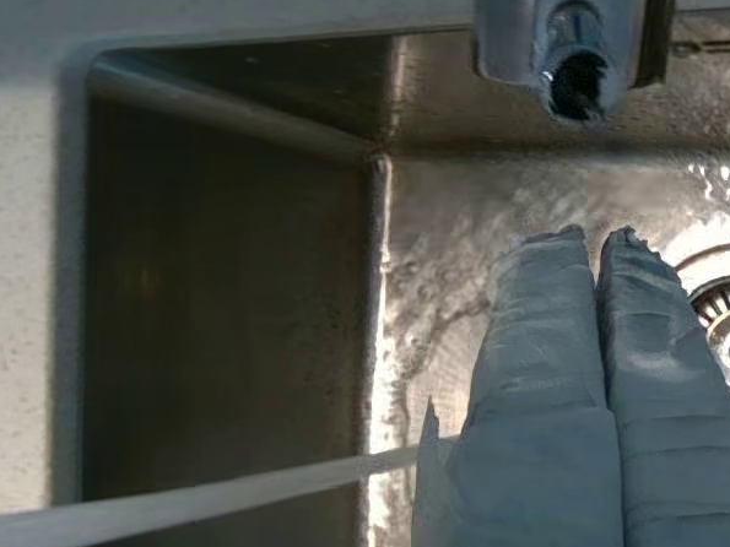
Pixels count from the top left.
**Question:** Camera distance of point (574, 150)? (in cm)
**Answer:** roughly 46.7 cm

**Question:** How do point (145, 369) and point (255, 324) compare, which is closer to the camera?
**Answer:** point (145, 369)

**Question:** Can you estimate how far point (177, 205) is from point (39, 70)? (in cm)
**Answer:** roughly 7.8 cm

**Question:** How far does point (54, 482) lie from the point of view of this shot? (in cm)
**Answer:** roughly 36.0 cm

